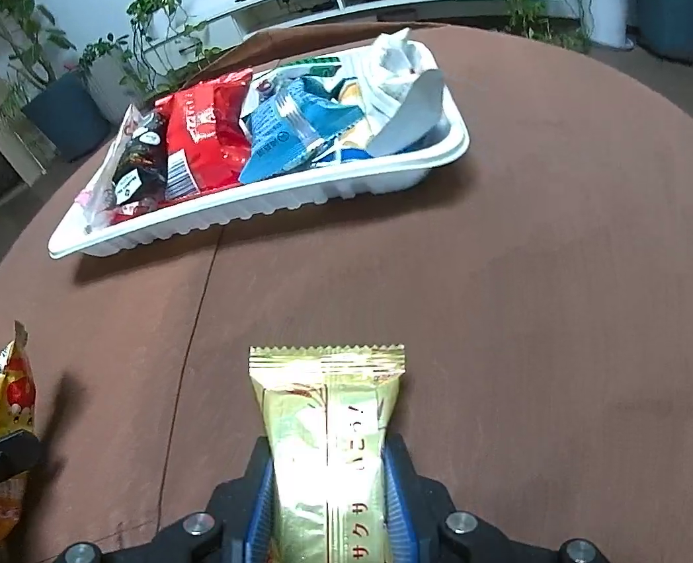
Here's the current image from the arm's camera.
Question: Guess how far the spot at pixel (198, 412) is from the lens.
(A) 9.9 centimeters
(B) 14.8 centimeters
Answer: B

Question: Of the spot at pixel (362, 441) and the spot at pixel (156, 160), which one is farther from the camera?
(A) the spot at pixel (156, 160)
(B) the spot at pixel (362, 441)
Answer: A

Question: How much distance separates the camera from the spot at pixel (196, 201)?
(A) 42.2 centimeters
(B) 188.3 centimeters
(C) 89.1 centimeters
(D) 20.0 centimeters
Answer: D

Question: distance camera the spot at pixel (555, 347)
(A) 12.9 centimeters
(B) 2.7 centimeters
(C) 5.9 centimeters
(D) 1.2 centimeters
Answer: A

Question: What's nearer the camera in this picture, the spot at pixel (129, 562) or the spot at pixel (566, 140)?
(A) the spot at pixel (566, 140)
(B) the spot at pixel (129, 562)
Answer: B

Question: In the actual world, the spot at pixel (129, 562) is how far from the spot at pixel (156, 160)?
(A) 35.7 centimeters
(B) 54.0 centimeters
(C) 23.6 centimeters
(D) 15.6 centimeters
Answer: C

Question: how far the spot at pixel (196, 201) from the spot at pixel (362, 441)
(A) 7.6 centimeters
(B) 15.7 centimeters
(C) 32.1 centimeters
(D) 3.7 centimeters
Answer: B

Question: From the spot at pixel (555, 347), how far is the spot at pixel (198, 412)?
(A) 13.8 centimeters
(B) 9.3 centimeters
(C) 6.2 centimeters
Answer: A

